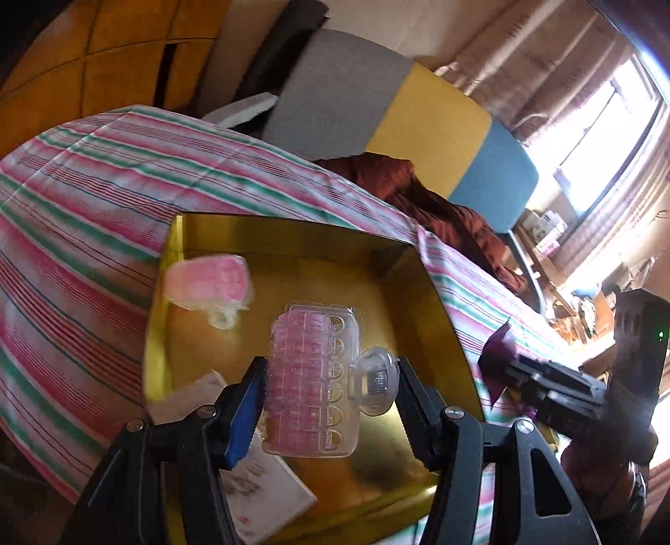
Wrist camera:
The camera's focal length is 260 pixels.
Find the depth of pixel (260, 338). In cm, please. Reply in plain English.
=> Seen from the camera, pixel (260, 338) lies at a depth of 21.9 cm.
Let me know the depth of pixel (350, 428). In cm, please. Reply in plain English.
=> From the viewpoint of this photo, pixel (350, 428) is 10.4 cm away.
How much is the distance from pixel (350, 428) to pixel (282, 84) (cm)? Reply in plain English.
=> The actual distance between pixel (350, 428) and pixel (282, 84) is close to 106.1 cm.
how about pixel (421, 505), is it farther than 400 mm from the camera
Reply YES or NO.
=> NO
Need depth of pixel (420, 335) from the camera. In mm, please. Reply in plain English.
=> Pixel (420, 335) sits 290 mm from the camera.
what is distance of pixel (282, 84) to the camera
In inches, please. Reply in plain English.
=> Pixel (282, 84) has a depth from the camera of 28.3 in.
